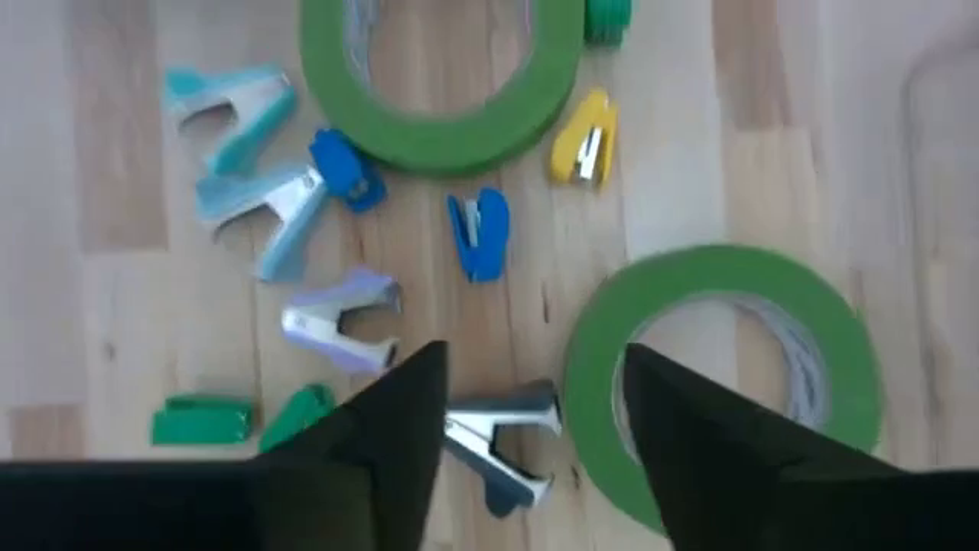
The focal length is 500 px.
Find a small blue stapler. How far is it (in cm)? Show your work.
Location: (481, 216)
Opposite edges: (476, 199), (493, 279)
Size in the image = √((493 − 476)² + (279 − 199)²) = 82 px
Real size ≈ 3.5 cm
Depth = focal length × real size ÷ size in the image = 500 × 3.5 ÷ 82 = 21.3 cm
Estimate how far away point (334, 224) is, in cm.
23.3
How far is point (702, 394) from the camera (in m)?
0.079
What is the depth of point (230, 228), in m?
0.238
